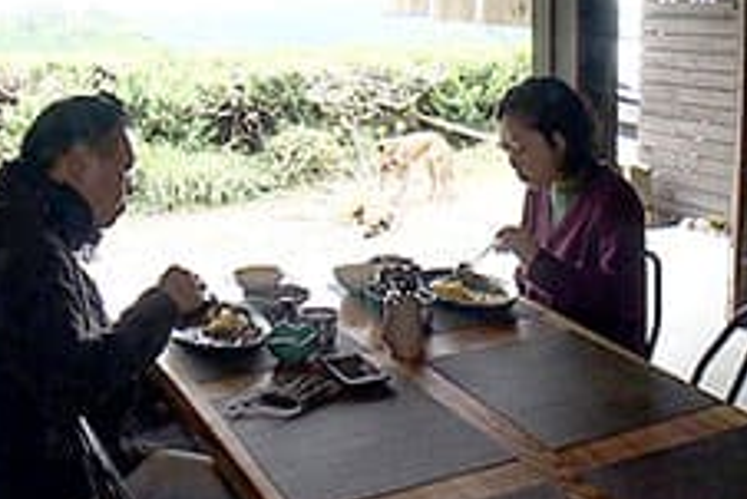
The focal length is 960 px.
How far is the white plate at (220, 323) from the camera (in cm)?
207.8
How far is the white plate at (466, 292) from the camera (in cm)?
236.8
